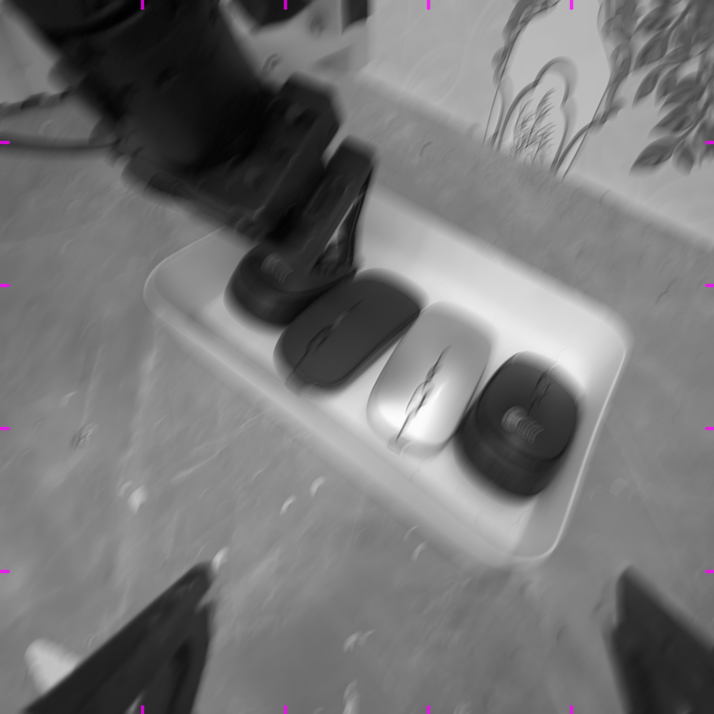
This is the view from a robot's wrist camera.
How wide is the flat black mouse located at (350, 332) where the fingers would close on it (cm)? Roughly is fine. 6
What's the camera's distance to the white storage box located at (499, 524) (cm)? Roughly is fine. 23
